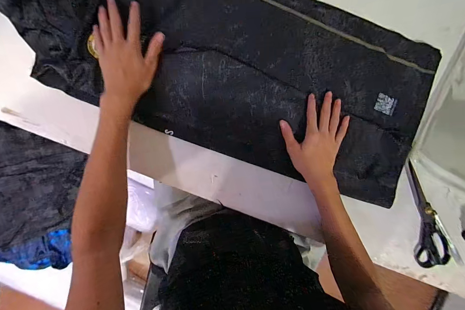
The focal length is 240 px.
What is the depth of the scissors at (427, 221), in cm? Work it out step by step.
Edges: (410, 160), (421, 267)
Actual size across the view ~ 22.5 cm
Size in the image = sqrt((421 - 410)**2 + (267 - 160)**2) = 108 px
Depth = focal length * actual size / size in the image = 240 * 22.5 / 108 = 50.0 cm
